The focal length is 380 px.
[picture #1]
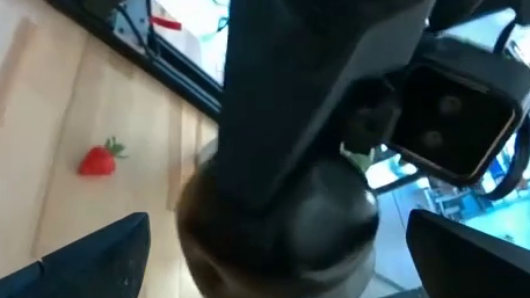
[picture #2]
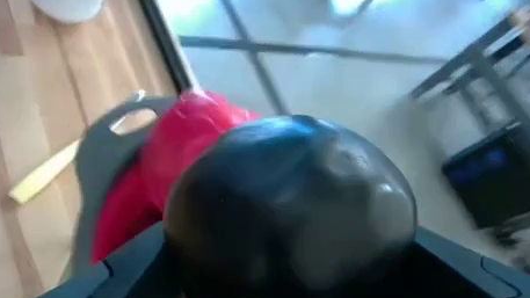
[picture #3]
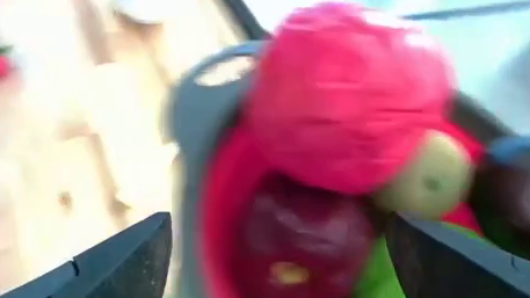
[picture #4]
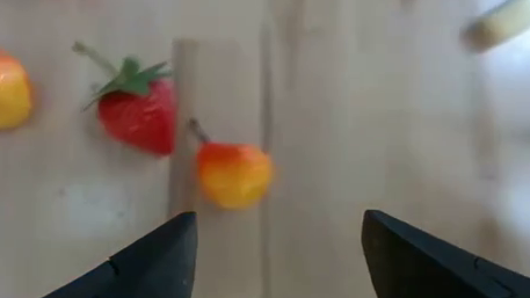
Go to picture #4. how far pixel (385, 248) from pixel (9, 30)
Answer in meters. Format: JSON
{"estimate_m": 0.176}

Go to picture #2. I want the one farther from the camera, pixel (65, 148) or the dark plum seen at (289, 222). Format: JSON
{"estimate": "pixel (65, 148)"}

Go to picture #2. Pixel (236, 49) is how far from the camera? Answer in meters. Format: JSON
{"estimate_m": 2.138}

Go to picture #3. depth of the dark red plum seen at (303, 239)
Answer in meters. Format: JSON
{"estimate_m": 0.151}

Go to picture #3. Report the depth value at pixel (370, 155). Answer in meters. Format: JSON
{"estimate_m": 0.133}

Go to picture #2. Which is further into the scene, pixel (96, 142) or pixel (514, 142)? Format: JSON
{"estimate": "pixel (514, 142)"}

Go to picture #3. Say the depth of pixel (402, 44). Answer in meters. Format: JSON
{"estimate_m": 0.127}

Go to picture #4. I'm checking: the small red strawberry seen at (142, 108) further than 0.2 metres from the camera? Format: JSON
{"estimate": false}

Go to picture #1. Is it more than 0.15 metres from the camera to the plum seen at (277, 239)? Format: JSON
{"estimate": false}

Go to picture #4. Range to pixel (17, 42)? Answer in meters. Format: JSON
{"estimate_m": 0.163}

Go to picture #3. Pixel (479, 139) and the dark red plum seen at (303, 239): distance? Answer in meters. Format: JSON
{"estimate_m": 0.130}

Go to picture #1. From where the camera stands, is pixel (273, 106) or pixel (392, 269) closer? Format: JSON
{"estimate": "pixel (273, 106)"}

